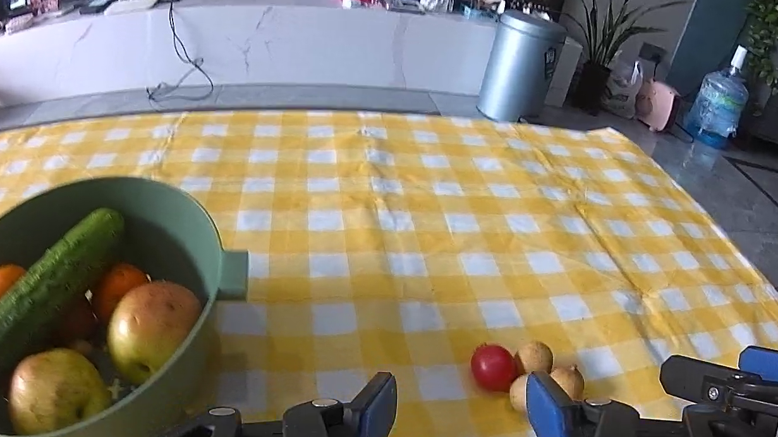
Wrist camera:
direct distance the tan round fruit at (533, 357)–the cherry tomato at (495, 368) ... 1 inch.
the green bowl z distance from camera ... 11 inches.
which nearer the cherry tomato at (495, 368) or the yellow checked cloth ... The cherry tomato.
